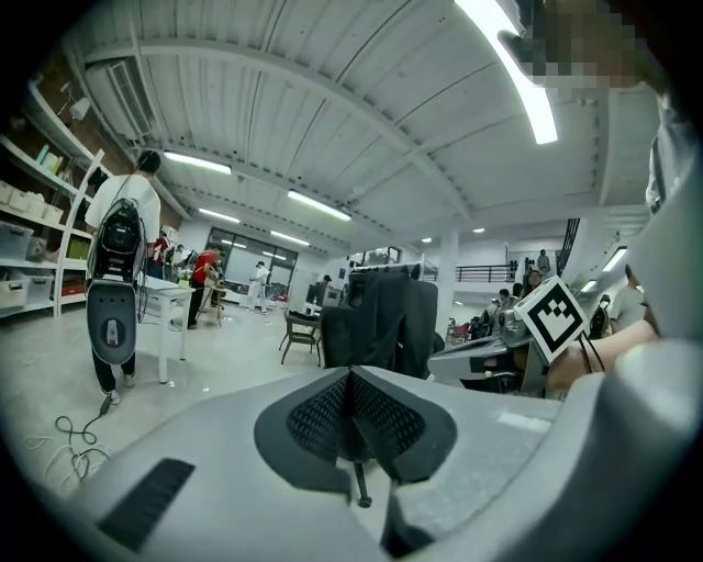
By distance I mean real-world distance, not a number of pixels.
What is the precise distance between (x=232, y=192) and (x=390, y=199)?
12.169 feet

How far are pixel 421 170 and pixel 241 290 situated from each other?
567.8 centimetres

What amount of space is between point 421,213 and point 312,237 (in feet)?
10.88

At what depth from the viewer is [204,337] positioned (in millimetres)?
1985

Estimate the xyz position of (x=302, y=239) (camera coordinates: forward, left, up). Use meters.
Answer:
(5.007, 1.473, 1.369)

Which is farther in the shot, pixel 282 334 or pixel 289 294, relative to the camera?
pixel 289 294

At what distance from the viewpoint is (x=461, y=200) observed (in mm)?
2164

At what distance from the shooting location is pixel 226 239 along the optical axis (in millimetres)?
4506

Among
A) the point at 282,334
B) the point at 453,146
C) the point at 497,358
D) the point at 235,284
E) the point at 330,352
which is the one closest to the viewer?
the point at 497,358

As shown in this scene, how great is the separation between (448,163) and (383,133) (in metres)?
0.95

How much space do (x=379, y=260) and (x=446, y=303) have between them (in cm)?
327.5

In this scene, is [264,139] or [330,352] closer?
[330,352]

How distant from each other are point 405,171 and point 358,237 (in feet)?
9.35

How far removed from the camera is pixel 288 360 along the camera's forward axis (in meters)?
2.20

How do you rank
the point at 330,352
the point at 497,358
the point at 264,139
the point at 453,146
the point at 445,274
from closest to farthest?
the point at 497,358 → the point at 330,352 → the point at 453,146 → the point at 264,139 → the point at 445,274

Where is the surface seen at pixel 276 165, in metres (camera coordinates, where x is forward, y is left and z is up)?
(2.326, 1.235, 1.995)

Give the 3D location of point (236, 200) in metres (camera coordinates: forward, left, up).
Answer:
(3.660, 2.995, 2.214)

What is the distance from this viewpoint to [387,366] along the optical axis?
1.414ft

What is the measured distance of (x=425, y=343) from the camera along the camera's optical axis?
1.454 feet

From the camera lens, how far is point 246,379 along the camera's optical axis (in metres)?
1.45

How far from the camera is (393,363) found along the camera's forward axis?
438mm

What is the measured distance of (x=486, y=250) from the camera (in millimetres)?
6539

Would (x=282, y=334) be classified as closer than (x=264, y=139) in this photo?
No
